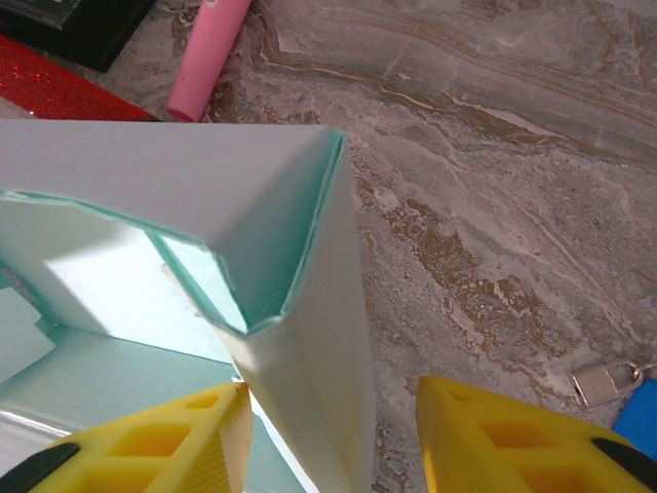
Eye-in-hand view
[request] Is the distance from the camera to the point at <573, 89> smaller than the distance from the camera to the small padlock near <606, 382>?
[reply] No
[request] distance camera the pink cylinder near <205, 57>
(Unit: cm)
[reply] 26.1 cm
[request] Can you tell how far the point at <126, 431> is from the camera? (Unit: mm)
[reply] 69 mm
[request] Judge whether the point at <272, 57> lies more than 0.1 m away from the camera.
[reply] Yes
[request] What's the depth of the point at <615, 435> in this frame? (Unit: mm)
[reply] 64 mm
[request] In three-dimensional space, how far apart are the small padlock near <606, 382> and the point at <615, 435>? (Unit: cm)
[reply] 16.3 cm
